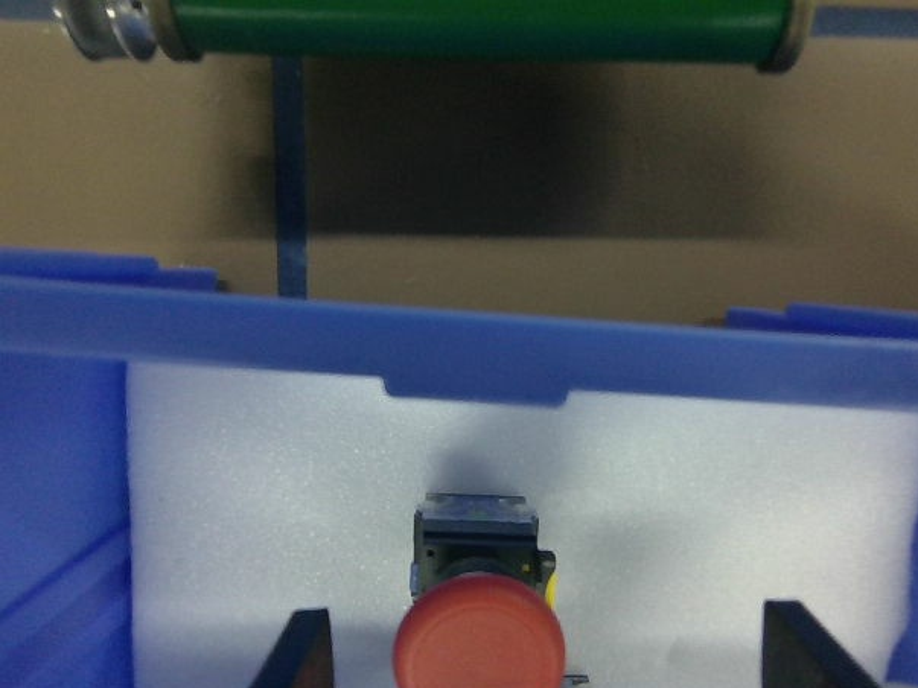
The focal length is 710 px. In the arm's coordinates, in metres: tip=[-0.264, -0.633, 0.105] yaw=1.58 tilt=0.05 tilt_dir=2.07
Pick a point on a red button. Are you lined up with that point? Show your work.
Red button: at (478, 655)
Spot straight below the gripper: (537, 600)
Gap right in the image ≈ -0.014 m
Gap up in the image ≈ -0.013 m
Image right, in the arm's axes = (cos(yaw), sin(yaw)) = (cos(1.58), sin(1.58)) = (-0.009, 1.000)
Image up, in the arm's axes = (-sin(yaw), cos(yaw)) = (-1.000, -0.009)
Move = gap right × image right + gap up × image up = -0.014 × (-0.009, 1.000) + (-0.013) × (-1.000, -0.009) = (0.013, -0.014) m
Goal = tip + move = (-0.264, -0.633) + (0.013, -0.014) = (-0.251, -0.647) m
Length of the move = √(0.013² + (-0.014)²) = 0.019 m
Lined up (within 0.02 m)? 0.019 < 0.02, so yes
